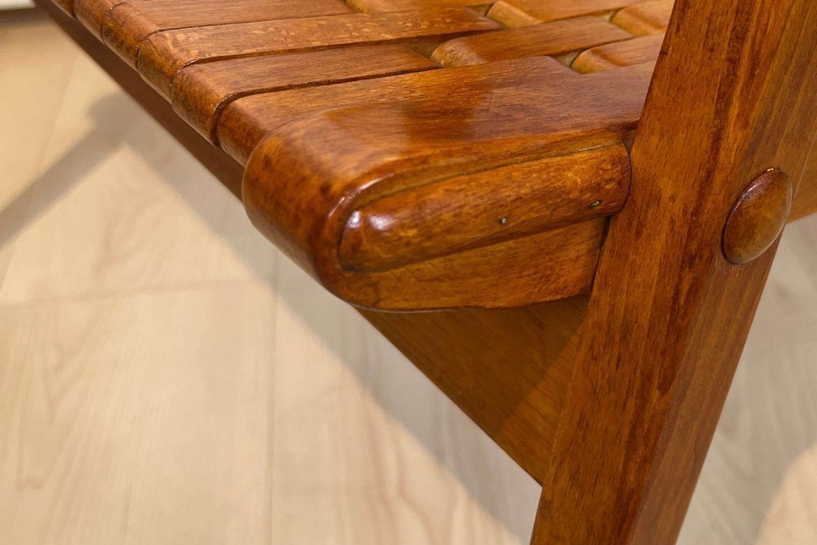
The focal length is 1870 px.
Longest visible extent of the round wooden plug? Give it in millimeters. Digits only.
19

